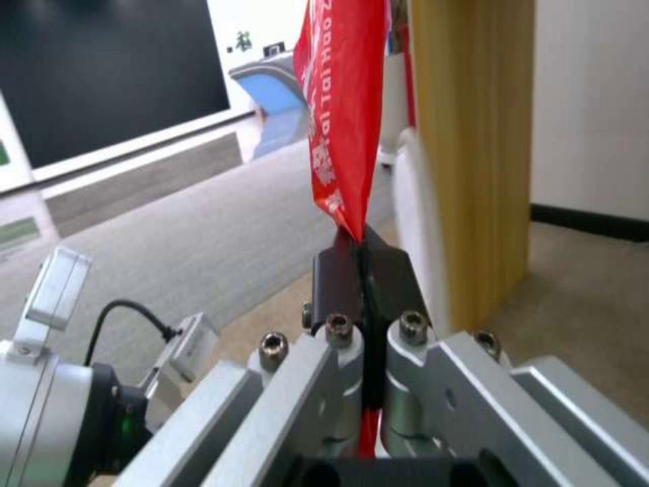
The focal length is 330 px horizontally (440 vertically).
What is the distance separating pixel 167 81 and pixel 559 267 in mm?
5324

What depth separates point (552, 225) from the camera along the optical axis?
1108 millimetres

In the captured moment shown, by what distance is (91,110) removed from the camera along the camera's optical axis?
15.102 ft

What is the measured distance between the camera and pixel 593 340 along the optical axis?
2.355ft

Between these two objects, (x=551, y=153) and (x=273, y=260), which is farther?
(x=273, y=260)

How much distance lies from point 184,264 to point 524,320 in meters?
1.415

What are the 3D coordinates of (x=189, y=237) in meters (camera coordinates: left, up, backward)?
(0.777, 0.023, -1.876)

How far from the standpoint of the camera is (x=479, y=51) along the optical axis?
0.660 m

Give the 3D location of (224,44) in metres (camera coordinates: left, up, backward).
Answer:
(1.589, 2.318, -5.128)

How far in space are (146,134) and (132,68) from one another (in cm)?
70.3

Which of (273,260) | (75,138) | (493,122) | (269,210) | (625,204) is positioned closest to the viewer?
(493,122)

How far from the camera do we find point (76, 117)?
455.9 centimetres

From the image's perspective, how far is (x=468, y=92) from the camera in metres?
0.659

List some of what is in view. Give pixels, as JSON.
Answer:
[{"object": "red film", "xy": [345, 115]}]

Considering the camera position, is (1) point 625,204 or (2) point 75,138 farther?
(2) point 75,138

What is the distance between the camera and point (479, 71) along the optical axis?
0.671m

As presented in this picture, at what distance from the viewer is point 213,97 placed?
523.1cm

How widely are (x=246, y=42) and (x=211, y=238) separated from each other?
422.1 centimetres
